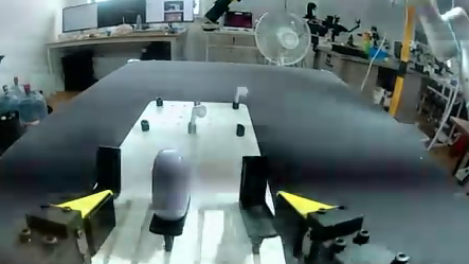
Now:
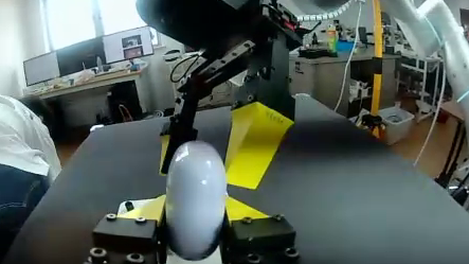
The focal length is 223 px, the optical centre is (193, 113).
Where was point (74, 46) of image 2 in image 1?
[116, 1]
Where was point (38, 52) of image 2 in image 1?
[79, 2]
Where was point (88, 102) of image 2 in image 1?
[121, 56]
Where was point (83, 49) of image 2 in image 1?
[124, 5]
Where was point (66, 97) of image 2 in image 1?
[100, 47]
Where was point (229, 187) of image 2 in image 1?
[249, 107]
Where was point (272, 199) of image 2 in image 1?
[285, 121]
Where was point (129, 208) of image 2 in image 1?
[160, 104]
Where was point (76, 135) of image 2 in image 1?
hidden
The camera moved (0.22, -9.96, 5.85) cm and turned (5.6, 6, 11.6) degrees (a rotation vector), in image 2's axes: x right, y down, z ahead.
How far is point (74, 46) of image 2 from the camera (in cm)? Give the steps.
Match in image 1: (116, 1)
Lens distortion: too large to triangulate
Depth by eye ≈ 234.0 cm
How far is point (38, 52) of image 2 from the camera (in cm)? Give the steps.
Match in image 1: (79, 2)
Lens distortion: too large to triangulate
Depth by eye ≈ 254.5 cm
